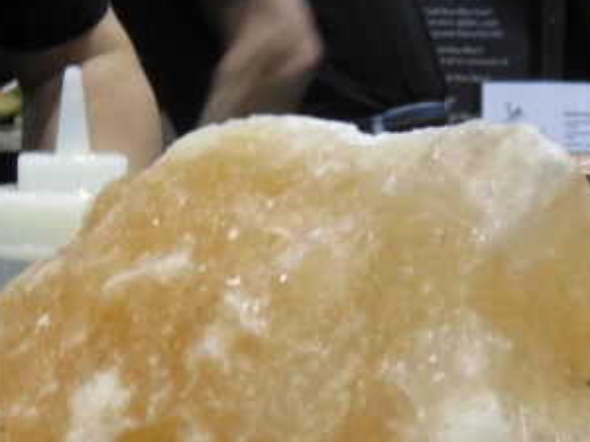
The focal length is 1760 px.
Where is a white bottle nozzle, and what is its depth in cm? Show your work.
Position in the image: (73, 116)
Endpoints: (73, 65), (73, 154)
Apparent size = 154 - 65 = 89 px
True size ≈ 4.0 cm
Depth = focal length × true size / apparent size = 1760 × 4.0 / 89 = 79.1 cm
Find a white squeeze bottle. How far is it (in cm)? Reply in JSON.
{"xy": [44, 197], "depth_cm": 79.8}
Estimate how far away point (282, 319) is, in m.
0.590
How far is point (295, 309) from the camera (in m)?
0.591
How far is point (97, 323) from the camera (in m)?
0.610
